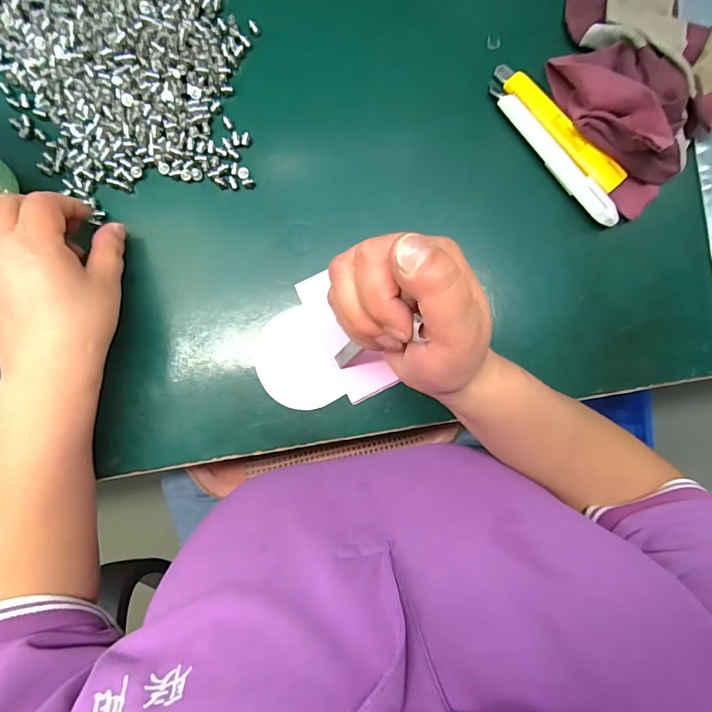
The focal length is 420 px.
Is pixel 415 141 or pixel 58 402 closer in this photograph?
pixel 58 402

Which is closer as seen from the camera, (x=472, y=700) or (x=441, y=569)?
(x=472, y=700)

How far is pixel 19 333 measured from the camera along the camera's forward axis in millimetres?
240

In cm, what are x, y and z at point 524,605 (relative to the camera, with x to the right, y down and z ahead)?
(7.7, 11.4, 19.1)

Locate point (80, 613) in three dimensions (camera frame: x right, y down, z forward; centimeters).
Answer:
(-17.1, 16.0, 26.0)

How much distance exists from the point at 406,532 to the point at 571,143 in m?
0.301

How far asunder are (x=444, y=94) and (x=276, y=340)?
0.750ft

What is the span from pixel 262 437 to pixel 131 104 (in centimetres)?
26.5

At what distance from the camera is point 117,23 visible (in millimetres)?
305

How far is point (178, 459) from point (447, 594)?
0.211 metres

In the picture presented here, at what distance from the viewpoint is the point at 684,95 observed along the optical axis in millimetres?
286

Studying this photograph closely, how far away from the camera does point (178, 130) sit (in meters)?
0.314

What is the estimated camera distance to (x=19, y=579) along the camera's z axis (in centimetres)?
25.0

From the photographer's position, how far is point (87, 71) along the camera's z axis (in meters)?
0.306

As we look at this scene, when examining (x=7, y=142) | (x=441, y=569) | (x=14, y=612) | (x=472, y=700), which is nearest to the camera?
(x=472, y=700)

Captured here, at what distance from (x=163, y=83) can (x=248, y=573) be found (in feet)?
1.114

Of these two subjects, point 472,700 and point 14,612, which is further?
point 14,612

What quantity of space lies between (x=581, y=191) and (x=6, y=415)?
0.412 meters

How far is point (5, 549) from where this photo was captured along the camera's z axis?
246 mm

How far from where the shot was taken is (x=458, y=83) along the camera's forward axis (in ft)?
1.058

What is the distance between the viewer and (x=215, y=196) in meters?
0.317

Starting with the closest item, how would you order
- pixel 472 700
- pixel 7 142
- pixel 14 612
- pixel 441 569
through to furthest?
1. pixel 472 700
2. pixel 441 569
3. pixel 14 612
4. pixel 7 142

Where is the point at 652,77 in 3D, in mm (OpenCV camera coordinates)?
(210, -198, 297)
